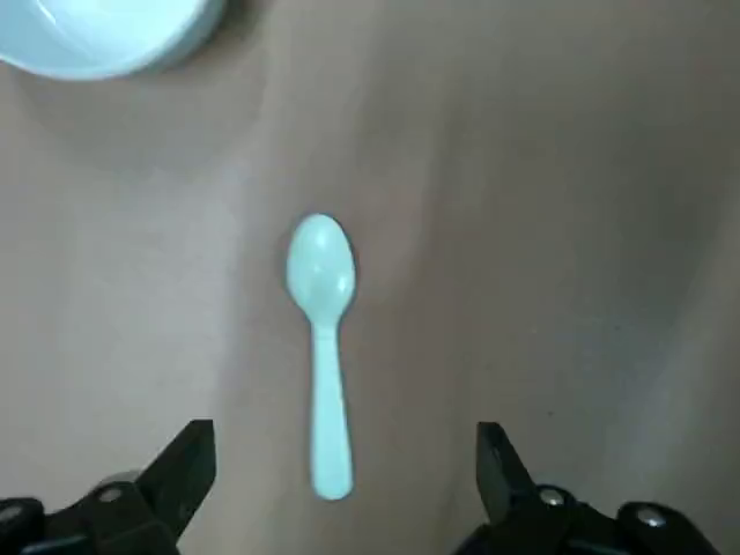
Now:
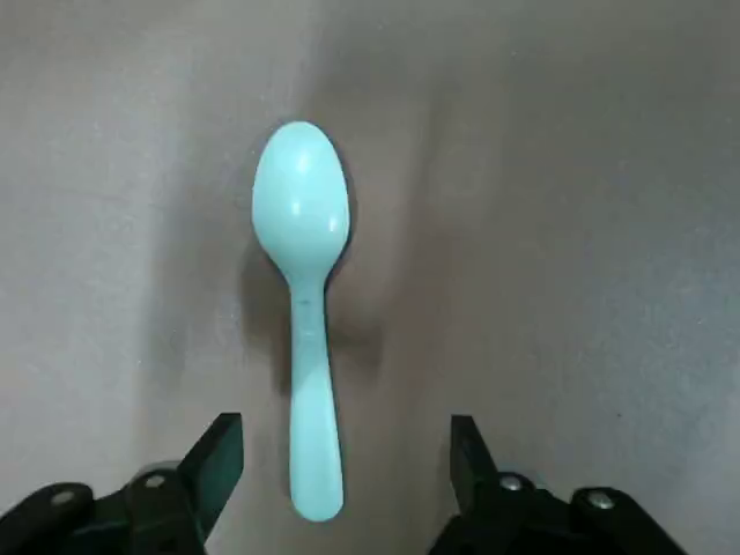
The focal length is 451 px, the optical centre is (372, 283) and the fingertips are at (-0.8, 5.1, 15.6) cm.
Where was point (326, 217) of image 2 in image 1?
[337, 277]
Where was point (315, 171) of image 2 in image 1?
[331, 247]
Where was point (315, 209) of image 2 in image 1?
[331, 273]
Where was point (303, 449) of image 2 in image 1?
[320, 445]
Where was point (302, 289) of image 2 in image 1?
[320, 328]
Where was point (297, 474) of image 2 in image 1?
[315, 463]
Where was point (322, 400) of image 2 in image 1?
[336, 410]
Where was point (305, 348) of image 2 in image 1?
[323, 371]
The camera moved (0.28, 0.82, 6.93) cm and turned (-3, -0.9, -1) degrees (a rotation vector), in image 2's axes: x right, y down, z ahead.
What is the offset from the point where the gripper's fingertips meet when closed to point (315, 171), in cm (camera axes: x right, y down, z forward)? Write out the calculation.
Same point in image 1: (331, 247)
Lens distortion: small
Without the rotation = (331, 247) rotated by (3, 0.9, 1) degrees = (339, 223)
Parallax in y = 223 − 171 = 52 px
Pixels from centre = 223 − 283 = -60 px
Depth = (focal length × move down − pixels from centre × move ahead) / parallax = (451 × 0.82 − (-60) × 6.93) / 52 = (369.82 − (-415.8)) / 52 = 785.62 / 52 = 15.1 cm
Right of the camera = (x − centre x) × depth / focal length = (315 − 372) × 15.1 / 451 = -1.9 cm
Down from the camera = (y − centre y) × depth / focal length = (171 − 283) × 15.1 / 451 = -3.7 cm
Offset = (right, down, depth) − fingertips = (-1.9, -3.7, 15.1) − (-0.8, 5.1, 15.6) = (-1.1, -8.8, -0.5) cm
Between the fingers? no
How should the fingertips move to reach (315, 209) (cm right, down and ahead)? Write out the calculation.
Same point in image 1: (331, 273)
Lens distortion: small
Without the rotation = (331, 273) rotated by (3, 0.9, 1) degrees = (338, 249)
Parallax in y = 249 − 209 = 40 px
Pixels from centre = 249 − 283 = -34 px
Depth = (focal length × move down − pixels from centre × move ahead) / parallax = (451 × 0.82 − (-34) × 6.93) / 40 = (369.82 − (-235.62)) / 40 = 605.44 / 40 = 15.1 cm
Right of the camera = (x − centre x) × depth / focal length = (315 − 372) × 15.1 / 451 = -1.9 cm
Down from the camera = (y − centre y) × depth / focal length = (209 − 283) × 15.1 / 451 = -2.5 cm
Offset = (right, down, depth) − fingertips = (-1.9, -2.5, 15.1) − (-0.8, 5.1, 15.6) = (-1.1, -7.6, -0.5) cm
Between the fingers? no
